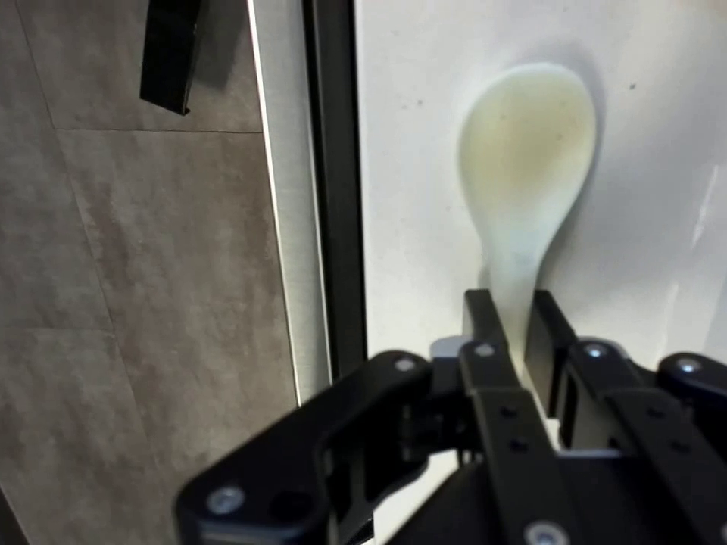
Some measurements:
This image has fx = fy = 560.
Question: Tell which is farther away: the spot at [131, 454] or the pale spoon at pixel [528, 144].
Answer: The spot at [131, 454].

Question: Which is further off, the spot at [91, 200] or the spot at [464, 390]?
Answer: The spot at [91, 200].

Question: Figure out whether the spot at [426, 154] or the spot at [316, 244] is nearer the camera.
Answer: The spot at [426, 154].

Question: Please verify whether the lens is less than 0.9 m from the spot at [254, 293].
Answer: No.

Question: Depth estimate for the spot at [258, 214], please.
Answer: Around 1.135 m.

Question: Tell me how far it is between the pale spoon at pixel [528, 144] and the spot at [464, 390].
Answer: Around 0.072 m.

